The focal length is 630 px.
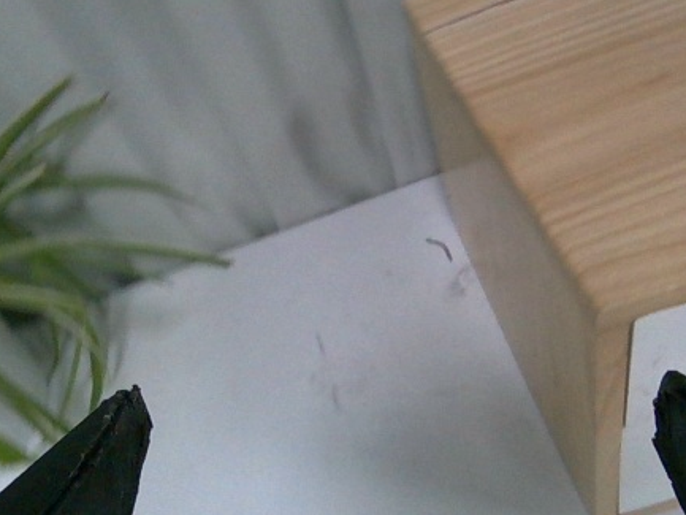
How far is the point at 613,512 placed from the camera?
0.333 m

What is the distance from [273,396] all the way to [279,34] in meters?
0.262

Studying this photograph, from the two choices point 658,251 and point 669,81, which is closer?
point 658,251

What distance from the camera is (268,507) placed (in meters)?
0.410

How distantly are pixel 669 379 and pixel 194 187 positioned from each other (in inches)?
18.28

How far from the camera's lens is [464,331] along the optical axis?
1.504 ft

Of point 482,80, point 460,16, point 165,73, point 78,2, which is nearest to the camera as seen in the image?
point 482,80

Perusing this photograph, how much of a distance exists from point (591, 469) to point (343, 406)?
18.8 centimetres

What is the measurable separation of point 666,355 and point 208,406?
33.8 cm

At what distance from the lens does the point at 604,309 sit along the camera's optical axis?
0.204 meters

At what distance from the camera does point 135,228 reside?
1.758 ft

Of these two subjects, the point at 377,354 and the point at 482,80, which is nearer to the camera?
the point at 482,80

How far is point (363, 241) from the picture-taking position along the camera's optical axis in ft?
1.792

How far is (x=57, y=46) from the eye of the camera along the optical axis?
413 millimetres

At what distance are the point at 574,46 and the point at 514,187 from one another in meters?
0.096

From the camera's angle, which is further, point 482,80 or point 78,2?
point 78,2

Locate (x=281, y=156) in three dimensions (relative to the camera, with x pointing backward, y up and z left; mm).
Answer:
(-522, 84, 51)

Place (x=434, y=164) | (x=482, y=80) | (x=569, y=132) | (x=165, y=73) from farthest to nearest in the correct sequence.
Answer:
(x=434, y=164), (x=165, y=73), (x=482, y=80), (x=569, y=132)

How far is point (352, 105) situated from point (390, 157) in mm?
69

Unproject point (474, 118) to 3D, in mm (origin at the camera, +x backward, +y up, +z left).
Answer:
(-288, 63, -60)

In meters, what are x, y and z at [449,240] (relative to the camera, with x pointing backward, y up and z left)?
(-0.520, 0.014, -0.087)

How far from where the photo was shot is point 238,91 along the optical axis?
46.8 cm

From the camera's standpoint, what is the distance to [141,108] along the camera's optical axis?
462mm
